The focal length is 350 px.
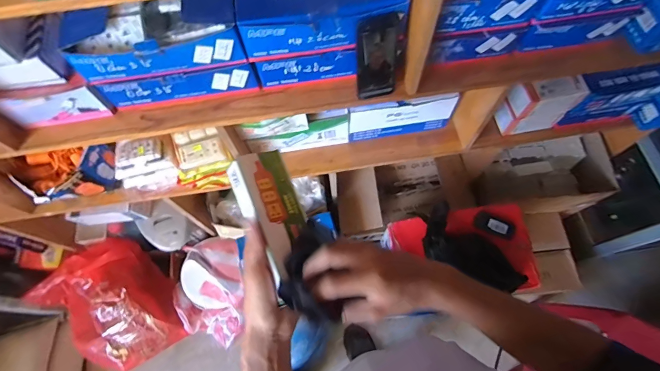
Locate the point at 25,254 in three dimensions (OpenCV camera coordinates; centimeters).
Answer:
(-109.7, 24.9, 126.3)

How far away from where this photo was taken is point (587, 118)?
37.33 inches

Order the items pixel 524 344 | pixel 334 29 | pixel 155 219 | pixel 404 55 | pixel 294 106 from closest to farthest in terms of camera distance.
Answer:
pixel 524 344, pixel 334 29, pixel 404 55, pixel 294 106, pixel 155 219

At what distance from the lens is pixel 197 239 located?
51.77 inches

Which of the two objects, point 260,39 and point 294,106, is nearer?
point 260,39

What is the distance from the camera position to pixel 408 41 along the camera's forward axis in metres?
0.64

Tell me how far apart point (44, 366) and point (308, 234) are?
1.48 meters

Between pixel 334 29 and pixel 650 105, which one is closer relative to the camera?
pixel 334 29

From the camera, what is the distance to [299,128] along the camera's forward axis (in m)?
0.84

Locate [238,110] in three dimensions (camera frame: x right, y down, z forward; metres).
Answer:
(-0.186, -0.153, 0.712)

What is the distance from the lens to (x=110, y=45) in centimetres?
59.1

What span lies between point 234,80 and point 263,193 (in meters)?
0.35

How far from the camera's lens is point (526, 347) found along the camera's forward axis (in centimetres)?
41.4

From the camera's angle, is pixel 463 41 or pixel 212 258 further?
pixel 212 258

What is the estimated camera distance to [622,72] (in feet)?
2.73

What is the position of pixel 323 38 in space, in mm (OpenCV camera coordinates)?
(-12, -258, 617)

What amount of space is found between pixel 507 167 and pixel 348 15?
92.2 centimetres

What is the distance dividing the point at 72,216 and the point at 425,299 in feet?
3.92

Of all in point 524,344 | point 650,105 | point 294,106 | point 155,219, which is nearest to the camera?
point 524,344

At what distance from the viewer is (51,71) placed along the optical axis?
0.62m

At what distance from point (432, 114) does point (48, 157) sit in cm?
101.4

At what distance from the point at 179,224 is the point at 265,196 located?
0.88 m

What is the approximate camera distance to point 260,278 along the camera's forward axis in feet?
1.26
